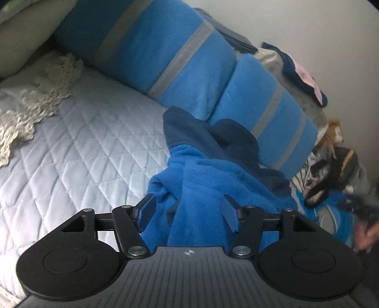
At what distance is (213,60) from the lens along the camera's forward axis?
48.7 centimetres

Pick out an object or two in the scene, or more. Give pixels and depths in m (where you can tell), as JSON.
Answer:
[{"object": "crocheted cream throw", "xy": [29, 111]}, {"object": "pale quilted bedspread", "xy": [78, 152], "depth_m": 0.225}, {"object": "blue fleece garment", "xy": [203, 189]}, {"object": "soft toy", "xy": [333, 132], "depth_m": 0.902}]

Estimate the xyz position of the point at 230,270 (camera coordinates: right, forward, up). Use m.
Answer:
(0.014, 0.048, -0.040)

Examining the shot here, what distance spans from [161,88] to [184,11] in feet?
0.84

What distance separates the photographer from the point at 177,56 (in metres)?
0.44

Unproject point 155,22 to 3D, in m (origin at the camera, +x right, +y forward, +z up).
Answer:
(-0.095, 0.377, 0.358)

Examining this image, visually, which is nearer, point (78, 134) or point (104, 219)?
point (104, 219)

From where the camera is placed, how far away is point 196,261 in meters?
0.05

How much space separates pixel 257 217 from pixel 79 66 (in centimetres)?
49.2

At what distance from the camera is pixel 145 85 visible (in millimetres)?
467

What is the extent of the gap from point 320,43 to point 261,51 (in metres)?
0.49

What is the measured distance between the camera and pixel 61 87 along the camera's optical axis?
0.907 feet

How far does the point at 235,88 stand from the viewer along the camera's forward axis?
1.832 feet

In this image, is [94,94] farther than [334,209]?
No

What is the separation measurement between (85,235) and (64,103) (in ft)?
1.02

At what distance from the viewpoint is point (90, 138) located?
0.26 m

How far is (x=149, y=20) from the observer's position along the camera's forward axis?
36.8 cm

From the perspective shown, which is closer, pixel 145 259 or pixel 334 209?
pixel 145 259
